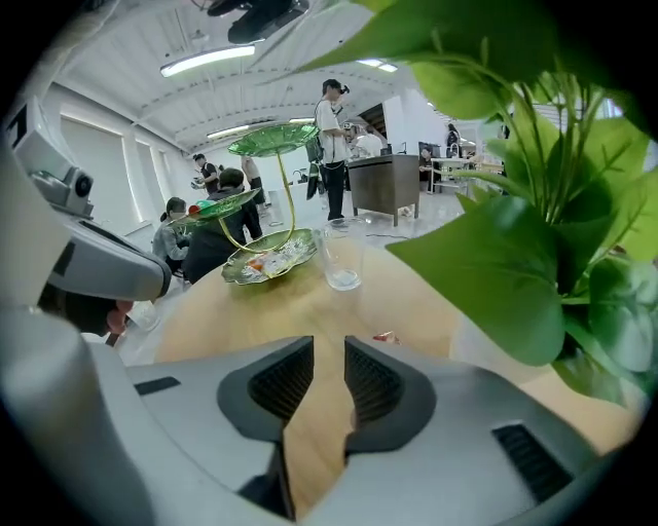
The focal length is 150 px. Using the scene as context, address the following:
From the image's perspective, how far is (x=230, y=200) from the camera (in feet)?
0.718

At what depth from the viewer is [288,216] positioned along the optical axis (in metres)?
2.608

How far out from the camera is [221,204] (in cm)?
21.1

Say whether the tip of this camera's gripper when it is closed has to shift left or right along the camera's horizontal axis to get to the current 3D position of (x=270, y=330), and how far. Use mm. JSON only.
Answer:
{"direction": "left", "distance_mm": 76}

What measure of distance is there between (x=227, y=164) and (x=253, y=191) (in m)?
5.247

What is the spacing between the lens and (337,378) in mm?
138

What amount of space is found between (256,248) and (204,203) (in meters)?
0.216

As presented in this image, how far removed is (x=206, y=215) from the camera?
0.688 ft

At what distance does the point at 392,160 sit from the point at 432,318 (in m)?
1.610

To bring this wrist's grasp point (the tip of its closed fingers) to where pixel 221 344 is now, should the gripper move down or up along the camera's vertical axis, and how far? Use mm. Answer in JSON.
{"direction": "down", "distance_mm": 71}

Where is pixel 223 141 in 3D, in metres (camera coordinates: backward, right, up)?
(-3.387, -3.131, 3.627)

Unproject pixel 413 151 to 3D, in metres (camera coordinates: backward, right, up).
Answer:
(-3.021, 2.094, 2.713)

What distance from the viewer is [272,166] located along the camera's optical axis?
164.35 inches

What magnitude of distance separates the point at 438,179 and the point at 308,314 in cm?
408.2

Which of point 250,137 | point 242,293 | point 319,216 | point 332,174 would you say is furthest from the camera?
point 319,216

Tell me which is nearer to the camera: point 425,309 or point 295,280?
point 425,309

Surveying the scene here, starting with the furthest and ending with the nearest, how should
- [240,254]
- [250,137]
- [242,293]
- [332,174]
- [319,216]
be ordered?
[319,216] → [332,174] → [240,254] → [242,293] → [250,137]

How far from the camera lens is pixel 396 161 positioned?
1285mm

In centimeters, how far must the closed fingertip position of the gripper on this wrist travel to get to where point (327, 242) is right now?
14.3

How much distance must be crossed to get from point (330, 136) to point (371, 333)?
1.751 metres

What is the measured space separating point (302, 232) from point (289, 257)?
143 millimetres

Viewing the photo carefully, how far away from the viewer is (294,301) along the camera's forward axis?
24.9 cm

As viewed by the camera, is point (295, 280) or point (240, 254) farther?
point (240, 254)

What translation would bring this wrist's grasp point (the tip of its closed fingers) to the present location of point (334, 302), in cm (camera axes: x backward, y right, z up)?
(-12.7, 1.7, -0.9)

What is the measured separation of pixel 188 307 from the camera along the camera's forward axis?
27.1cm

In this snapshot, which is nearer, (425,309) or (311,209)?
(425,309)

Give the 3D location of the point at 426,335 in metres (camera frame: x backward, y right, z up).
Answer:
(-0.156, 0.117, -0.088)
